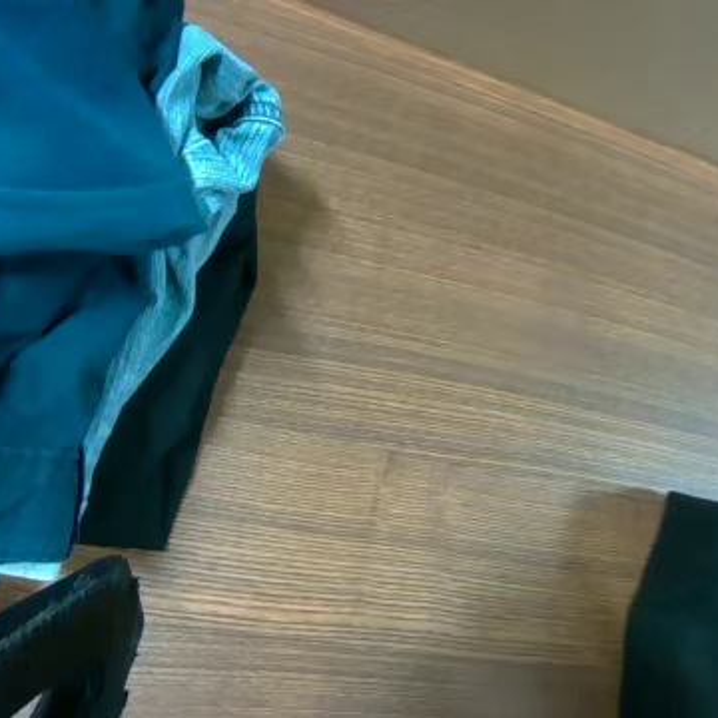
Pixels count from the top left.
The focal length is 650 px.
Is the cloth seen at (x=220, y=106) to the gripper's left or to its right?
left
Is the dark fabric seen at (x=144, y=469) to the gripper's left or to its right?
left
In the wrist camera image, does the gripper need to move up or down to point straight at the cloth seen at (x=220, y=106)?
up
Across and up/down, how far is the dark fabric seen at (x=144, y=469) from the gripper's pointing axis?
14.2 cm left and 10.2 cm down
